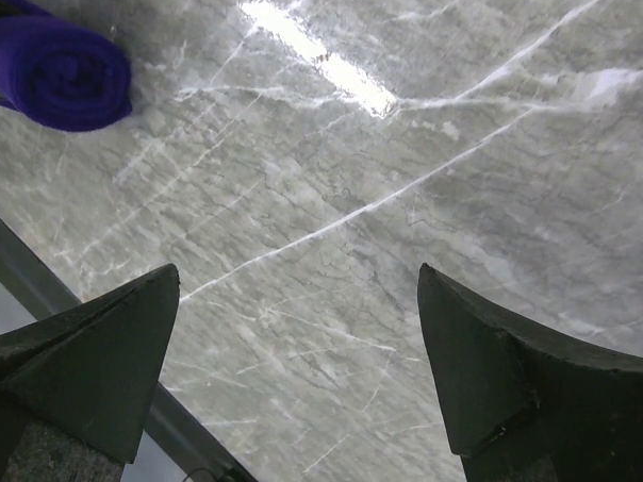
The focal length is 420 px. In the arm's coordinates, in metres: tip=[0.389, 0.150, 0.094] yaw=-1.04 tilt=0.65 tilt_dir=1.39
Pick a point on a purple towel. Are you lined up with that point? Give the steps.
Purple towel: at (58, 72)
Where the gripper would land, going straight down: (381, 198)
Error right in the image ≈ -0.177 m
Error up in the image ≈ 0.056 m
Image right, in the arm's axes = (cos(yaw), sin(yaw)) = (cos(-1.04), sin(-1.04)) = (0.506, -0.862)
Image up, in the arm's axes = (-sin(yaw), cos(yaw)) = (0.862, 0.506)
Move = error right * image right + error up * image up = -0.177 * (0.506, -0.862) + 0.056 * (0.862, 0.506) = (-0.041, 0.181) m
New position = tip + move = (0.389, 0.150) + (-0.041, 0.181) = (0.348, 0.331) m
Distance to move = sqrt((-0.041)^2 + 0.181^2) = 0.186 m
Lined up (within 0.02 m)? 0.186 >= 0.02, so no
